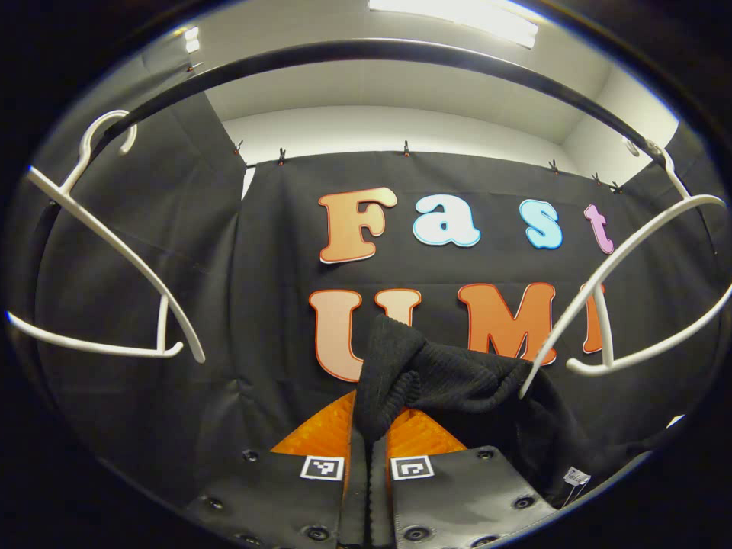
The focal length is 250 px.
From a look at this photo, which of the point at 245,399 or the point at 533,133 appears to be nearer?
the point at 245,399

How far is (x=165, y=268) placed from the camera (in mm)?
488

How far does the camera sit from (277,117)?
5.111 ft

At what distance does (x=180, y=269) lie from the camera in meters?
0.549

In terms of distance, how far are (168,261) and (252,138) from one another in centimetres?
144.7

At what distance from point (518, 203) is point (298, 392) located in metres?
1.078

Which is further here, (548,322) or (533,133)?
(533,133)

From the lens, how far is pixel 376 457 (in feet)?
0.237

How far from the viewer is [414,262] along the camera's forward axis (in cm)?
71.3

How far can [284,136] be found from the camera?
1376 millimetres

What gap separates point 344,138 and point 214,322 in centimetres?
141.6

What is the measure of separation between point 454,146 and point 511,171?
784mm

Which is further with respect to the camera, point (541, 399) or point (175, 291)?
point (175, 291)

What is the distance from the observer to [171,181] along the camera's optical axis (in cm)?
48.3

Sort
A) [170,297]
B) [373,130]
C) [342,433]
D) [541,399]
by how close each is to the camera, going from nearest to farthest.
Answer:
[342,433] → [541,399] → [170,297] → [373,130]

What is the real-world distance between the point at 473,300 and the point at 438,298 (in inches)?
4.03

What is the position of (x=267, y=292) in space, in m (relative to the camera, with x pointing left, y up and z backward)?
(0.303, -0.062, -0.704)

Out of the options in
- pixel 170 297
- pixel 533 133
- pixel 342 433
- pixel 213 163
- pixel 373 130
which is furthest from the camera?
pixel 533 133

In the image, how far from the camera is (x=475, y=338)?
1.869ft

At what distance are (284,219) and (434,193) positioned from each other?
0.569m

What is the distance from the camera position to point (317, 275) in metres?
0.713

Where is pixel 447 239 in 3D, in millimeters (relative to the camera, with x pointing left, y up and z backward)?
(-266, 129, -754)

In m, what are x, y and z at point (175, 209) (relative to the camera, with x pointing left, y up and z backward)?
(0.551, 0.217, -0.523)
